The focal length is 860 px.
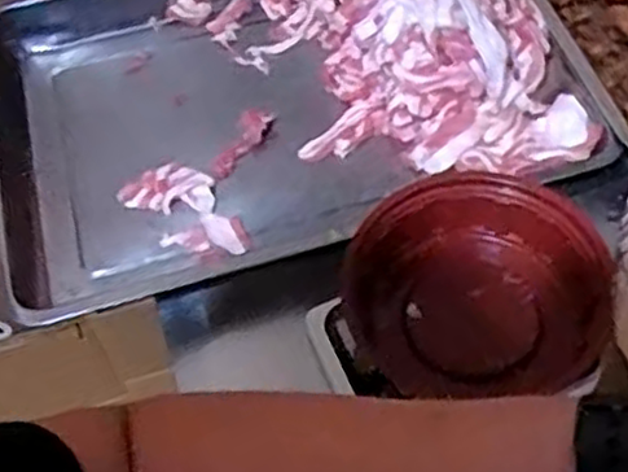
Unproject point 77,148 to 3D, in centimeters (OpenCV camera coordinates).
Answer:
(-21.1, -7.8, 77.1)

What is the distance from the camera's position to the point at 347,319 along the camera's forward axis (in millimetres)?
649

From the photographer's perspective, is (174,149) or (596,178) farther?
(174,149)

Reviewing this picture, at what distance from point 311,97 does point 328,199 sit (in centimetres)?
10.5

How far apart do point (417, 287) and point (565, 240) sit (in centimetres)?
11.2

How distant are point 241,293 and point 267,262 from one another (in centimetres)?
3.0

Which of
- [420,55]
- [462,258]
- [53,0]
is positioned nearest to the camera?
[462,258]

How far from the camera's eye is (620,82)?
2.394ft

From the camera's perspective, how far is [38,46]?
829mm

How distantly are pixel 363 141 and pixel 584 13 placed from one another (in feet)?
0.81

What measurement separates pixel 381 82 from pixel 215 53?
6.94 inches

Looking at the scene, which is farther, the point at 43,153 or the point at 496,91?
the point at 43,153

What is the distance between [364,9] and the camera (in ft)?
2.37

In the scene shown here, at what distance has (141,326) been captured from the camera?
64.5cm

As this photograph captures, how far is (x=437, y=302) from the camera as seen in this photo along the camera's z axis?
0.65m

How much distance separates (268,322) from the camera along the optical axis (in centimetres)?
65.0

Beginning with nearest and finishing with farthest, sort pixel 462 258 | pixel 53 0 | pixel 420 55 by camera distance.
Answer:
pixel 462 258
pixel 420 55
pixel 53 0

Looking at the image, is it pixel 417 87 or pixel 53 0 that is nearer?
pixel 417 87

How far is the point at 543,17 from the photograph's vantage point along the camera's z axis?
0.73m

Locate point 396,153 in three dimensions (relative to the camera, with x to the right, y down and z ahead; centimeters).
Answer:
(7.0, -7.0, 72.5)

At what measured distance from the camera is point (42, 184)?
73.2cm

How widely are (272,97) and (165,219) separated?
155 millimetres

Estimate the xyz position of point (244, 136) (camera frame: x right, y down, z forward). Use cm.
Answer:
(-6.1, -8.7, 75.3)
